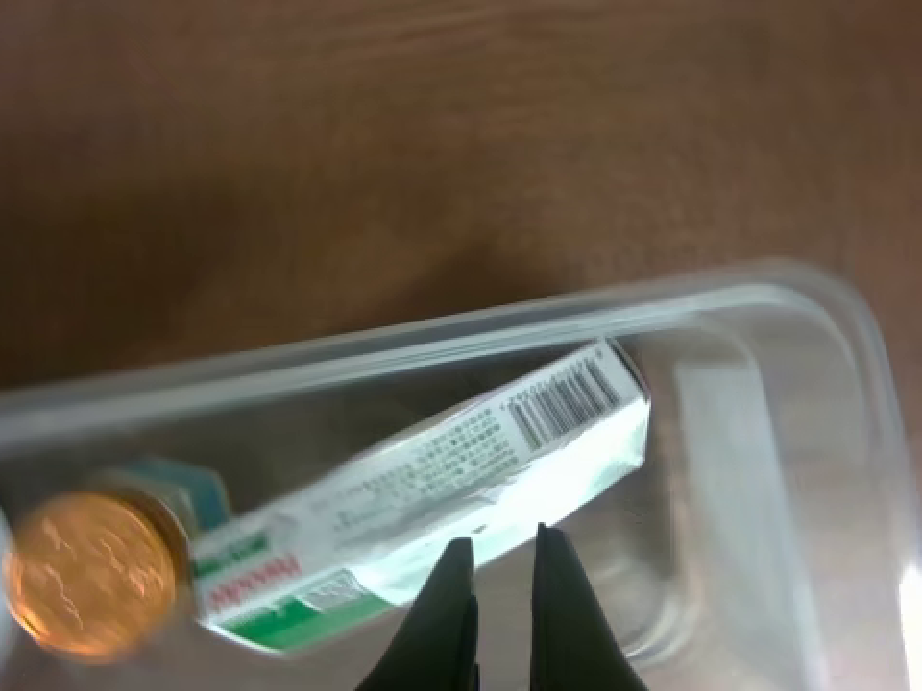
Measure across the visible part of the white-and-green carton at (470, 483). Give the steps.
Actual size ≈ 12.5 cm
Edges: (201, 621), (646, 394)
Apparent size = √((646 − 201)² + (621 − 394)²) = 500 px
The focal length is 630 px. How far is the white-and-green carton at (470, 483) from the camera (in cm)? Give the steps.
Depth = focal length × actual size ÷ apparent size = 630 × 12.5 ÷ 500 = 15.8 cm
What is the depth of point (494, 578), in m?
0.21
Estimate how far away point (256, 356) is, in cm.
20.7
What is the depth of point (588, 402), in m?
0.16
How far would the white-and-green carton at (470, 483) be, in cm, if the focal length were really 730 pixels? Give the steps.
Depth = focal length × actual size ÷ apparent size = 730 × 12.5 ÷ 500 = 18.2 cm
